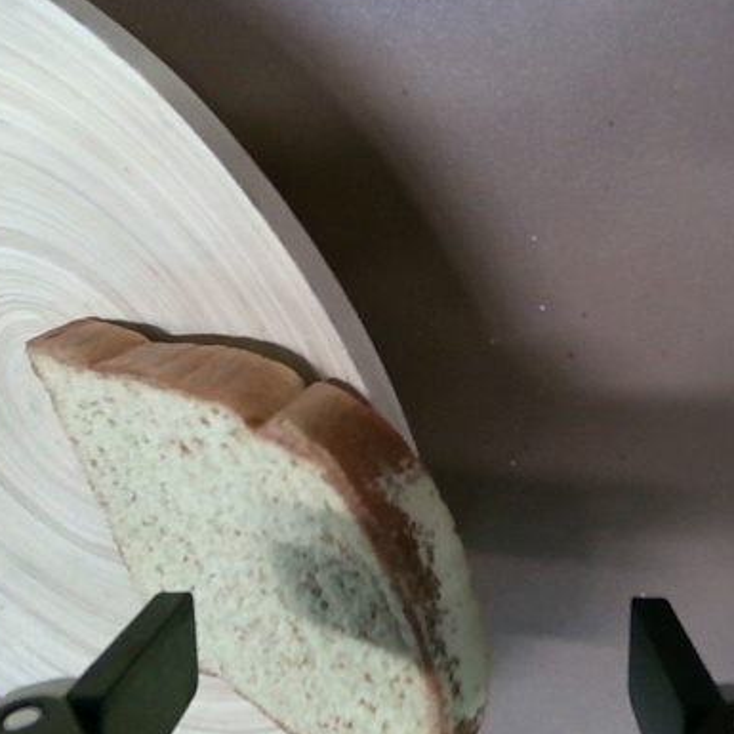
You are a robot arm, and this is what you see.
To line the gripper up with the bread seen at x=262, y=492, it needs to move 33 mm left.
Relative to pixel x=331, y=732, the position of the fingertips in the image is higher.
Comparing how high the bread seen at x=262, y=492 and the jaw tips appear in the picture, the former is higher.
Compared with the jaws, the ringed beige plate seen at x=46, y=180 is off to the left.
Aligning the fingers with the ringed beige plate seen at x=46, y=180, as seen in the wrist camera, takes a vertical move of 98 mm up.
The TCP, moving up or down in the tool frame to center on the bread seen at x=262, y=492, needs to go 29 mm up.
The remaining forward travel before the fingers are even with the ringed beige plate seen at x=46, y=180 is 35 mm.
